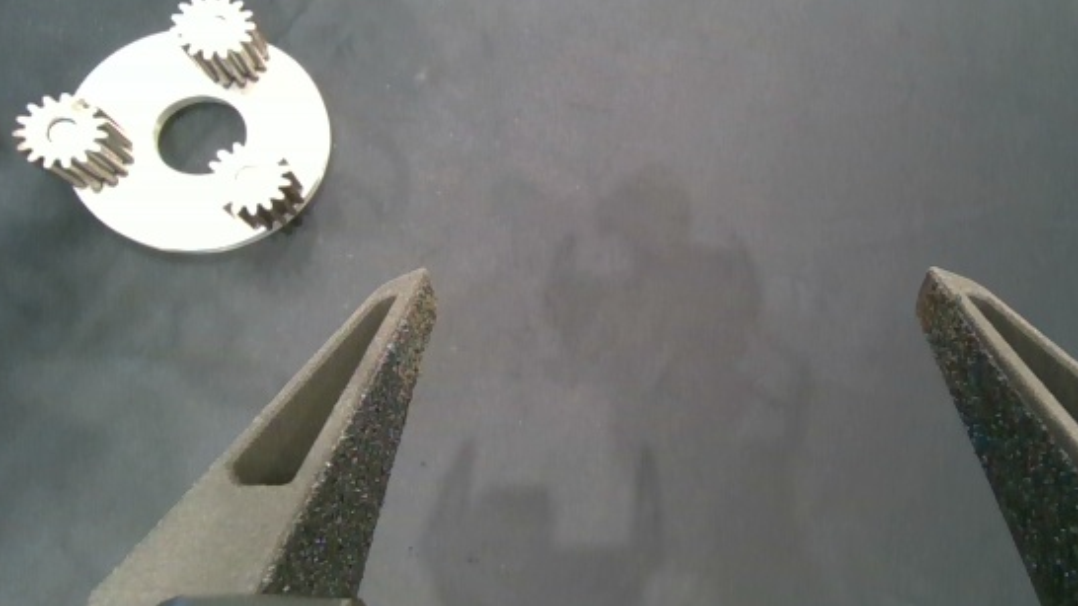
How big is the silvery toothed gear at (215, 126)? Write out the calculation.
True span ~ 13.9 cm
Edges: (91, 211), (301, 68)
Span in the image = sqrt((301 - 91)**2 + (211 - 68)**2) = 254 px
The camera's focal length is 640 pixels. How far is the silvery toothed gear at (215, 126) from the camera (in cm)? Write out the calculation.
Distance = focal length * true span / span in the image = 640 * 13.9 / 254 = 35.0 cm
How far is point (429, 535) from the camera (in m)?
0.344
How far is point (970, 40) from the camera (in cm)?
47.6
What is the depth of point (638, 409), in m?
0.377
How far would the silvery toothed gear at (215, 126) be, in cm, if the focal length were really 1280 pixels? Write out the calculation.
Distance = focal length * true span / span in the image = 1280 * 13.9 / 254 = 70.0 cm
